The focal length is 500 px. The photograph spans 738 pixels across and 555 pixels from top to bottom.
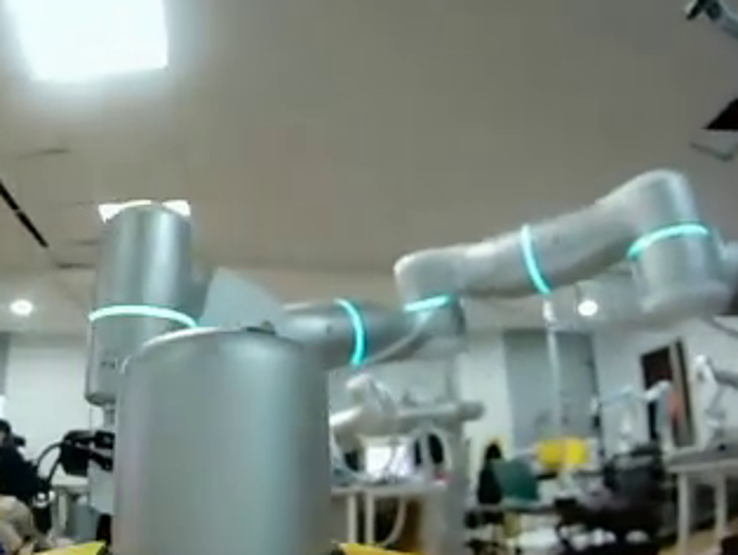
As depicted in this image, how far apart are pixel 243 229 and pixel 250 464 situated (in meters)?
3.53

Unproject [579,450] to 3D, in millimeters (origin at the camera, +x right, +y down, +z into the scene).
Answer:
(2153, 1564, 4388)

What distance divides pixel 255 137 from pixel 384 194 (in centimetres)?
101.7

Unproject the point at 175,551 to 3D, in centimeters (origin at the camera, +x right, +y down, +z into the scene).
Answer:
(-3.1, 4.8, 7.2)

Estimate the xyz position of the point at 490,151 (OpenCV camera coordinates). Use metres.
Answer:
(0.766, -0.762, 2.933)

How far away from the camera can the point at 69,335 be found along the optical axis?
4466 mm

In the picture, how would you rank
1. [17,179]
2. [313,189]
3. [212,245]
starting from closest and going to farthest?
[17,179] → [313,189] → [212,245]

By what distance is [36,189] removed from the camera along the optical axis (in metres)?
2.54

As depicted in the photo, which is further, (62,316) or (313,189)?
(62,316)

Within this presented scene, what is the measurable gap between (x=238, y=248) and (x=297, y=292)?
88.2 cm

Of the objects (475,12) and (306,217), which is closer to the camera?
(475,12)

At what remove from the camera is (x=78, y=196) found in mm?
2716

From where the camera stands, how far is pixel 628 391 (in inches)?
185.13

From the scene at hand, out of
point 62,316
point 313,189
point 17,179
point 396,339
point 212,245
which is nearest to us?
point 396,339

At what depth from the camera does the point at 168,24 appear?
1.77 meters

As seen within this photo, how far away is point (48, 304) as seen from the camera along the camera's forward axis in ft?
13.20

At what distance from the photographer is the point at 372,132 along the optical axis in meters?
2.69

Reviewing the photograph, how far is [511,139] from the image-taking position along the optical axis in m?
2.84

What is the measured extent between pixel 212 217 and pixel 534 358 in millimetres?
3952

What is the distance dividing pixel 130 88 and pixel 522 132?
213.9 cm

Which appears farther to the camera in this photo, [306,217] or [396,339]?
[306,217]

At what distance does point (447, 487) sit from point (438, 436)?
0.25 m

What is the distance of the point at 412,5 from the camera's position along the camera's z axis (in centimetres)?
190.2
